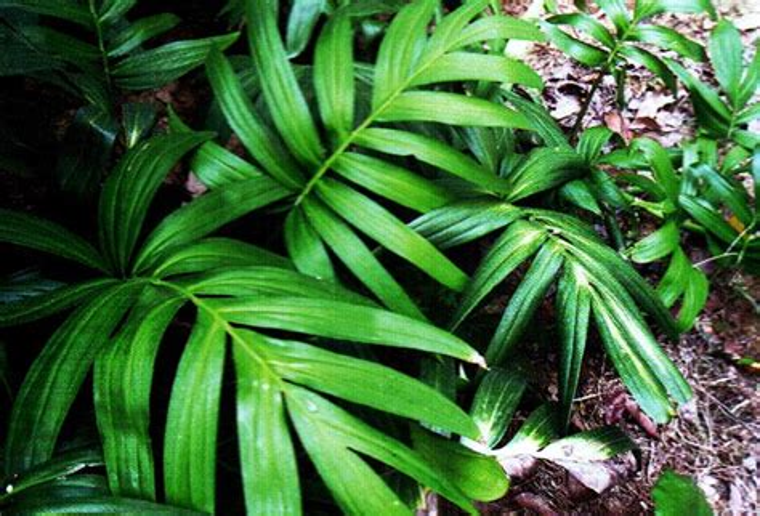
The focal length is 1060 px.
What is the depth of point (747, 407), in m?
0.881
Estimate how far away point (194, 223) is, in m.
0.687
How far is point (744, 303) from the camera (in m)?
0.950
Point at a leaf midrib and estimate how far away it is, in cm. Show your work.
Location: (364, 125)
Opposite edges: (294, 205), (446, 47)
Size in pixels = sqrt((446 - 294)^2 + (205 - 47)^2) = 219 px
Actual size: about 15.0 cm
Depth = focal length * actual size / size in pixels = 1060 * 15.0 / 219 = 72.6 cm
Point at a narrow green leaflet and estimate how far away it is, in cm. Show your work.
Location: (343, 322)
Opposite edges: (209, 300), (481, 358)
Size in pixels = sqrt((481 - 209)^2 + (358 - 300)^2) = 278 px
Actual size: about 16.0 cm
Depth = focal length * actual size / size in pixels = 1060 * 16.0 / 278 = 61.0 cm
